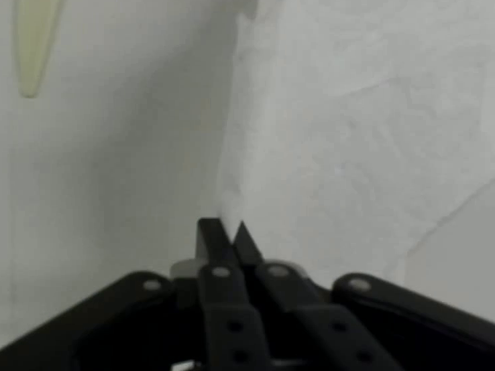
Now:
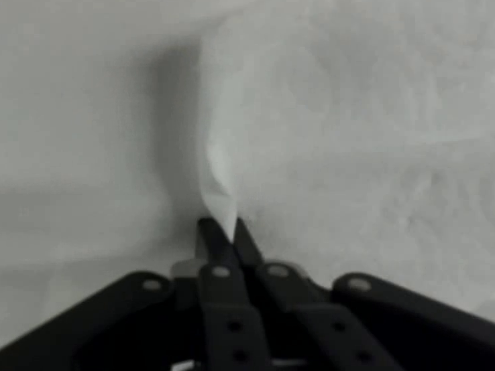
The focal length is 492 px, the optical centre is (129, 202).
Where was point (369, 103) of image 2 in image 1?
out of view
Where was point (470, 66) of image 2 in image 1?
out of view
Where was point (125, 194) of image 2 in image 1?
hidden
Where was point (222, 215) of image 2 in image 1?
moved
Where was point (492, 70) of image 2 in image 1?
out of view
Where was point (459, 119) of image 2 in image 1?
out of view
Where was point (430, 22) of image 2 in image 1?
out of view
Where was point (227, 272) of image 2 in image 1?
on the gripper
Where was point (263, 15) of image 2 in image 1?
out of view
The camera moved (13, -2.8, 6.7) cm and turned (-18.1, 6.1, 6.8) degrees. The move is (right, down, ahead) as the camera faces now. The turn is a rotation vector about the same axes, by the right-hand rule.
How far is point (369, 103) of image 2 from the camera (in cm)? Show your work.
Same point in image 1: out of view, so can't triangulate
Estimated depth ~ 14.5 cm
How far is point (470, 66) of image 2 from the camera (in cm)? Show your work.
Same point in image 1: out of view, so can't triangulate
Estimated depth ~ 13.9 cm
